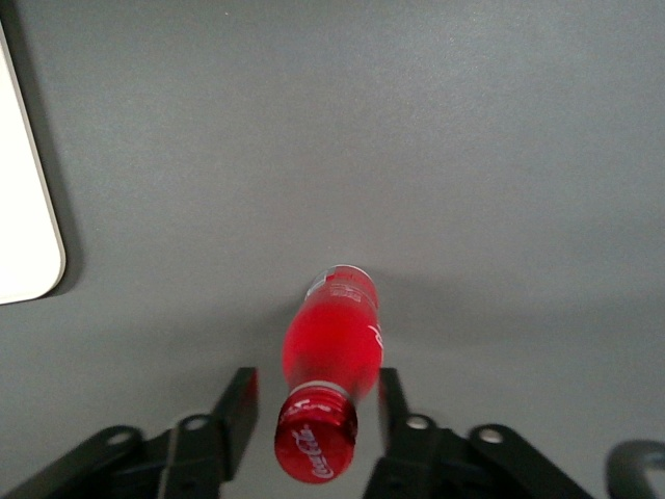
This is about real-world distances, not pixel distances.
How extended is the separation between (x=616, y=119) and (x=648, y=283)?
0.405 feet

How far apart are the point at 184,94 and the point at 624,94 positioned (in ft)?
1.019

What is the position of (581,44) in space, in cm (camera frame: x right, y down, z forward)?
(16.8, -14.2, 27.3)

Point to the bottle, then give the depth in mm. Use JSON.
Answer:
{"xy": [335, 342], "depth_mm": 177}

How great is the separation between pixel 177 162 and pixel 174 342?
0.139m

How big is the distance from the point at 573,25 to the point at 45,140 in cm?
38.5

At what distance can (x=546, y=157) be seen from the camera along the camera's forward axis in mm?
285

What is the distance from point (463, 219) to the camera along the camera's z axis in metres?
0.293

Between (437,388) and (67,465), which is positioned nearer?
(67,465)

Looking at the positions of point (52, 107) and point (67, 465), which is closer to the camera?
point (67, 465)

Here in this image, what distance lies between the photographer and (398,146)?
28.7 centimetres

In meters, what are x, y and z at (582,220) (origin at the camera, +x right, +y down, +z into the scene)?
(0.179, -0.021, 0.290)

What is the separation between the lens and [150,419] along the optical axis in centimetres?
32.4

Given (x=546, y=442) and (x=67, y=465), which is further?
(x=546, y=442)

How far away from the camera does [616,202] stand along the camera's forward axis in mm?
288

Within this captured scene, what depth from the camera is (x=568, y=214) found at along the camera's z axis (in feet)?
0.952

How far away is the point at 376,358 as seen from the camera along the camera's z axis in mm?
189

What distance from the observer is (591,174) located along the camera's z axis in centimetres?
28.5
